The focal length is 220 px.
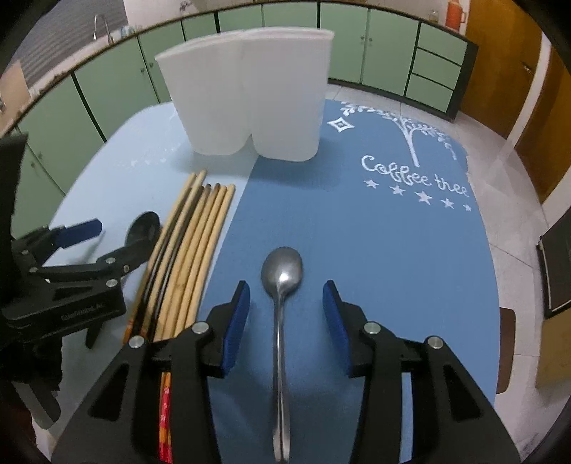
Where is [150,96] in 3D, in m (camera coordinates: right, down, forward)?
(-0.940, -0.949, 1.072)

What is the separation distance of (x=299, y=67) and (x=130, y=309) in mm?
220

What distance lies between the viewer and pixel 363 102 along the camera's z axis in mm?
1289

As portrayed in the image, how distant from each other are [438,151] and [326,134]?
5.91 inches

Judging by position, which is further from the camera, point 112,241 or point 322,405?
point 112,241

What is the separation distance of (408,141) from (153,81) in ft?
5.36

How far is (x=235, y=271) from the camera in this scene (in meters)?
0.15

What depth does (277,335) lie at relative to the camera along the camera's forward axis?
0.403ft

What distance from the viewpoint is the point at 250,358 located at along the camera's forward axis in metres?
0.12

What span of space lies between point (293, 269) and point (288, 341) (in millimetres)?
47

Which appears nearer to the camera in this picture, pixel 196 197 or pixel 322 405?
pixel 322 405

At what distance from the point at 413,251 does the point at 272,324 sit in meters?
0.12

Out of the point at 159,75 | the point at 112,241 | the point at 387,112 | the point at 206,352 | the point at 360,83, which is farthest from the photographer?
the point at 360,83

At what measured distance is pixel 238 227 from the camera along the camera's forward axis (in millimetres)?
168

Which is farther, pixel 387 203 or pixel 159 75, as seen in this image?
pixel 159 75

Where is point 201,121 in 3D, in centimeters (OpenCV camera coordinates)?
(-7.9, -10.6, 17.7)

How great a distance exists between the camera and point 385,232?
0.526ft

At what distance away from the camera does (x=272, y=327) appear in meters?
0.13

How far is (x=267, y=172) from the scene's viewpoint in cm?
19.7

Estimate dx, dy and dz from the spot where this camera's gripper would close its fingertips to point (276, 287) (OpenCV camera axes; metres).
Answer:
(-0.007, -0.003, 0.005)

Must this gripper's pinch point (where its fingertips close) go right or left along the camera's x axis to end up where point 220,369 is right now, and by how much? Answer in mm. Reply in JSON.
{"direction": "left", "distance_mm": 23}

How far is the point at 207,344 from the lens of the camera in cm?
7.0

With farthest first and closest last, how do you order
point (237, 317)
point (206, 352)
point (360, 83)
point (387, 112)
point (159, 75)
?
point (360, 83), point (159, 75), point (387, 112), point (237, 317), point (206, 352)

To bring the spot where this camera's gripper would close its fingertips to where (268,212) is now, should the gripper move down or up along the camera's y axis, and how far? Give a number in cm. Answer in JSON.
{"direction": "up", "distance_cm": 5.3}

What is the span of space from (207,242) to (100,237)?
0.449 ft

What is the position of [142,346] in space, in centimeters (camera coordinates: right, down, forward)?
(-5.2, 4.1, 5.9)

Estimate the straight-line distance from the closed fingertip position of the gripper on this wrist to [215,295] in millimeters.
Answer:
51
